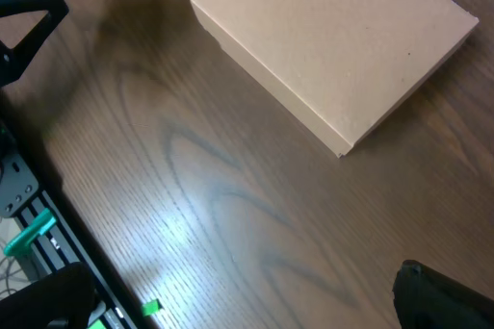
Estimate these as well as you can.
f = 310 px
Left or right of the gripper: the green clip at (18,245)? Left.
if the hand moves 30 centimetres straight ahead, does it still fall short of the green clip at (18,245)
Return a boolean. False
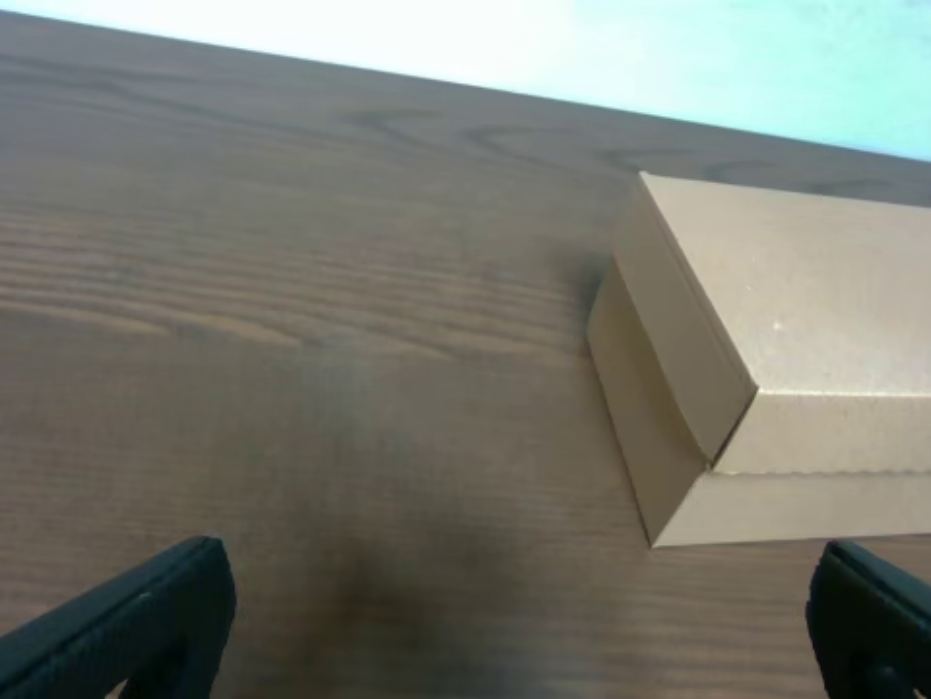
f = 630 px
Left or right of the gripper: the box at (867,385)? Right.
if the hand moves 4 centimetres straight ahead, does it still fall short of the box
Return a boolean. True
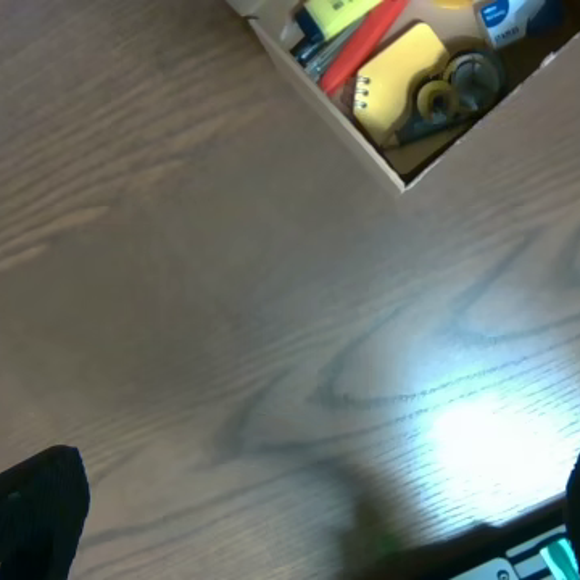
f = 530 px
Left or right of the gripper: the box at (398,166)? Right.
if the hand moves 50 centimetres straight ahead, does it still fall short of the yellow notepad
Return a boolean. False
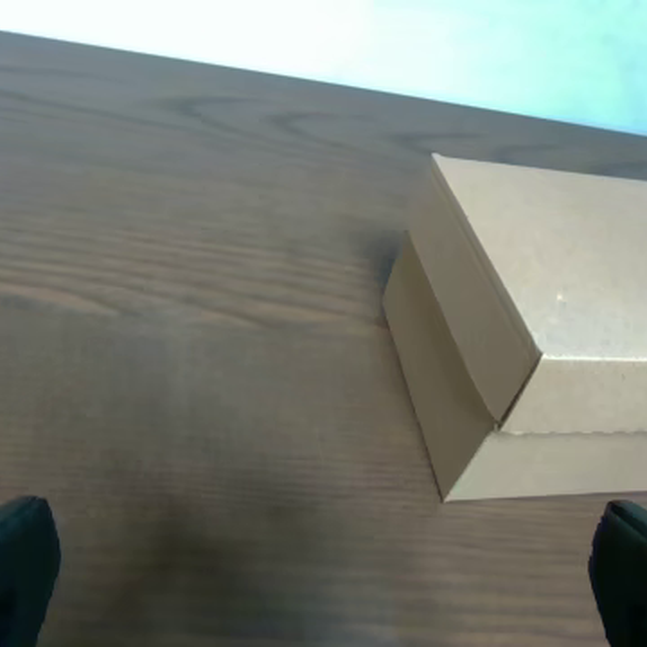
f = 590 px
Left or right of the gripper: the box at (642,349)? Right.
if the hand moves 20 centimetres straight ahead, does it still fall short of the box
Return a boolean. False
